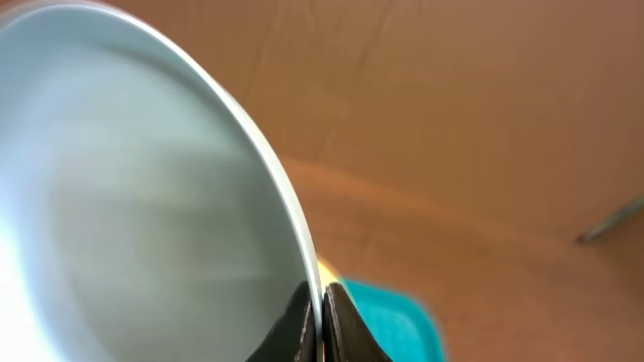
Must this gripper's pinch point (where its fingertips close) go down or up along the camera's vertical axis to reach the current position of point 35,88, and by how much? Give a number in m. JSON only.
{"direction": "up", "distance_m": 0.069}

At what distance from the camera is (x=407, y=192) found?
632 millimetres

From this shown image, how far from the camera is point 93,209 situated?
135mm

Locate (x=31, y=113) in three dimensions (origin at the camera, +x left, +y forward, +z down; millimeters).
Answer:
(111, 125, -26)

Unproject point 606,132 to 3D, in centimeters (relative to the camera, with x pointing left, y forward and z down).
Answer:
(-50.8, 57.2, -8.4)

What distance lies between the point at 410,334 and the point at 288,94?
37.7 centimetres

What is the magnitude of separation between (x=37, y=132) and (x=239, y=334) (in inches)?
4.43

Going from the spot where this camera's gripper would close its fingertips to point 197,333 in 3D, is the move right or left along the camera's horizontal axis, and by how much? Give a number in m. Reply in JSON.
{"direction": "left", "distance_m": 0.048}

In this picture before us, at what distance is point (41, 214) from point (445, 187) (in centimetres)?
62.6

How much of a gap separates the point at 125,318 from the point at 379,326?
1.026 feet

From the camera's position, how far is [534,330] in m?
0.486

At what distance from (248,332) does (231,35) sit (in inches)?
16.94

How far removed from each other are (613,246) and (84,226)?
1006 millimetres

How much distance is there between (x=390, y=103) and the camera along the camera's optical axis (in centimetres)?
52.5

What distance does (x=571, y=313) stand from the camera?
1.812 feet

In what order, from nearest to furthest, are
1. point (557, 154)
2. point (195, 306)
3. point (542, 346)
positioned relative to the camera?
point (195, 306) → point (542, 346) → point (557, 154)

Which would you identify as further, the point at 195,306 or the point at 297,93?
the point at 297,93

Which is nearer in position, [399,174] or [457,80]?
[457,80]

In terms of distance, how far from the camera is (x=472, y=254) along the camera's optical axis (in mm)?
564

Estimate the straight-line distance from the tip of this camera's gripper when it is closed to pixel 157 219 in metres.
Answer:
0.074

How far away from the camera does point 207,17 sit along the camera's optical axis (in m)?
0.437

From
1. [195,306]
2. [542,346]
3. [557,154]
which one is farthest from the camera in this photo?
[557,154]

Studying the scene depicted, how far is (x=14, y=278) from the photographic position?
0.142 metres

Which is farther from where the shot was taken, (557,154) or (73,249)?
(557,154)

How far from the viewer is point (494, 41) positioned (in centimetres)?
46.7

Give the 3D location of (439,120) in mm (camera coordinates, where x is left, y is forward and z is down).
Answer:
(-202, 547, -100)

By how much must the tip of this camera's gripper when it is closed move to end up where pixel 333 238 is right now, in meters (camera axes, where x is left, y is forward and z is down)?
(-0.021, 0.368, 0.049)
